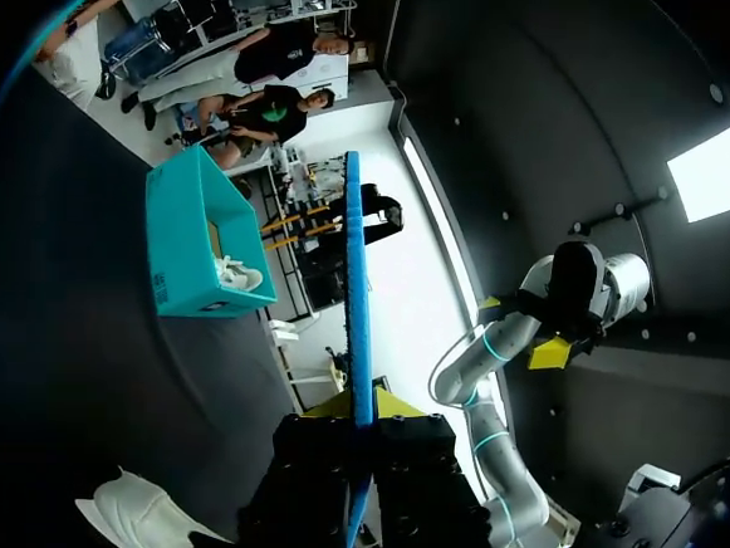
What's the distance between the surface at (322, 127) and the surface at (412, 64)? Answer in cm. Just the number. 157.8
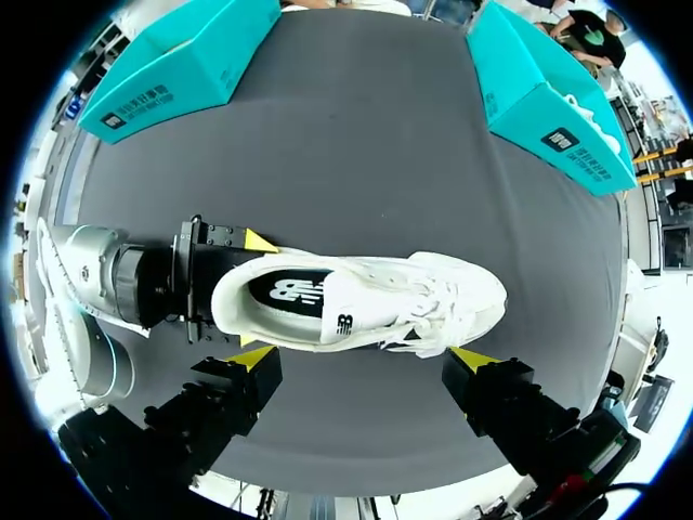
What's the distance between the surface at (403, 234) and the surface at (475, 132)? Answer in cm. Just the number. 20.3
